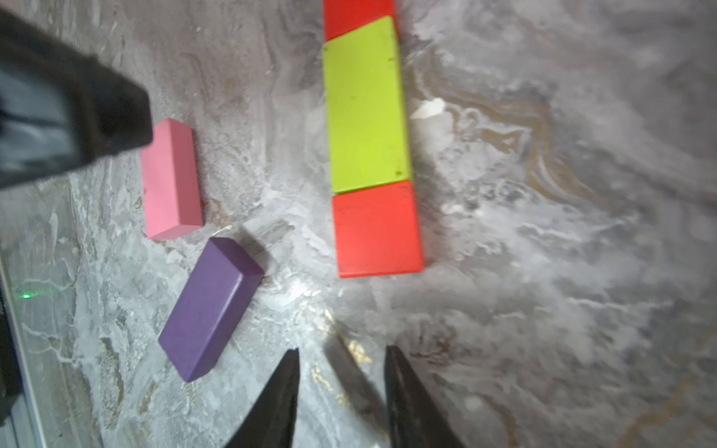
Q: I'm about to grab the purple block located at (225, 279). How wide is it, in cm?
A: Roughly 3.1 cm
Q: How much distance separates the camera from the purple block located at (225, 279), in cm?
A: Roughly 11.5 cm
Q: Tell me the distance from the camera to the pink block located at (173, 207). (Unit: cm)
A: Roughly 13.3 cm
